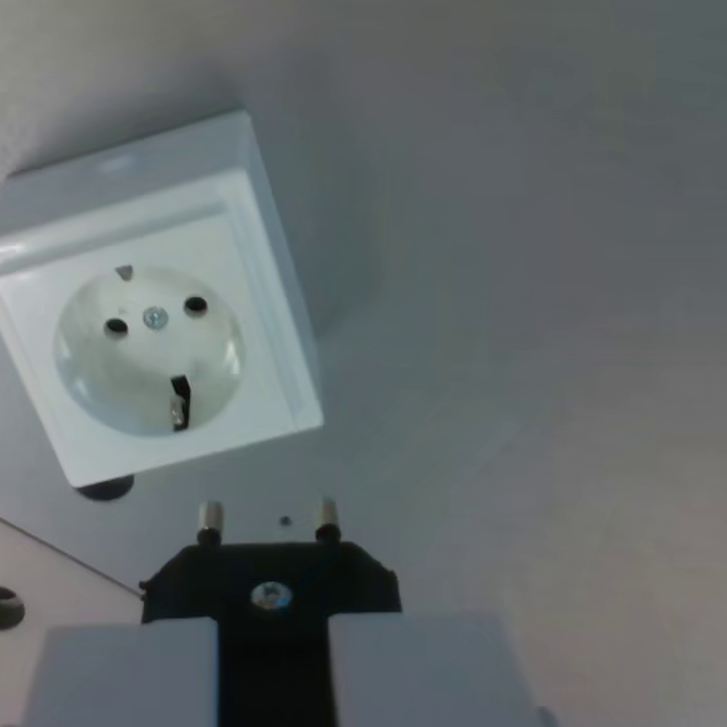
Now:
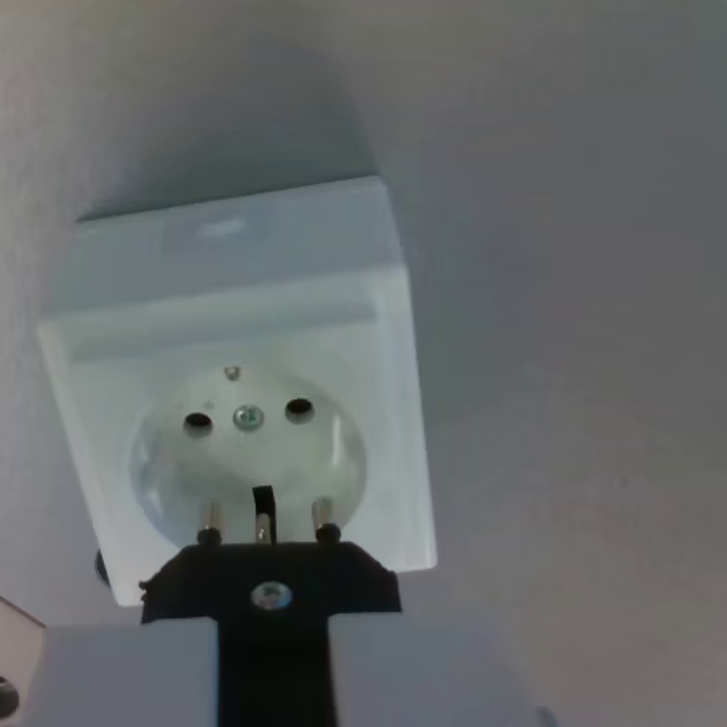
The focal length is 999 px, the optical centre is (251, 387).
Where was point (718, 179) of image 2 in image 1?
[531, 77]
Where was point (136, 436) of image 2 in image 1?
[56, 335]
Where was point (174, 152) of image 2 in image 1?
[77, 110]
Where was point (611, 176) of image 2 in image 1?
[440, 86]
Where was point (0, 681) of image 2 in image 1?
[9, 596]
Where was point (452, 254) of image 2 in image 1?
[321, 170]
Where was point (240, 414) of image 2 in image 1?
[149, 316]
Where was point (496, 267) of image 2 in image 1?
[359, 176]
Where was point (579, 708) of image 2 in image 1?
[508, 565]
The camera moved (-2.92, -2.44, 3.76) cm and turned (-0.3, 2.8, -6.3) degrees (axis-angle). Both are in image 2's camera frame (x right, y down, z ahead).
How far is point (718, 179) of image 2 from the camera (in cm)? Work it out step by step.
Match in image 1: (531, 77)
Lens distortion: too large to triangulate
Estimated depth ~ 19.0 cm
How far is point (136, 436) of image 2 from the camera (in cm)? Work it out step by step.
Match in image 1: (56, 335)
Lens distortion: small
Corrected for the turn = (56, 335) rotated by (0.3, -2.8, 6.3) degrees = (12, 305)
Disparity in y = 305 - 436 = -131 px
Pixels from centre = 305 - 387 = -82 px
Depth = (focal length * move down - pixels from centre * move ahead) / disparity = (999 * (-2.44) - (-82) * 3.76) / (-131) = (-2437.56 - (-308.32)) / (-131) = -2129.24 / (-131) = 16.3 cm
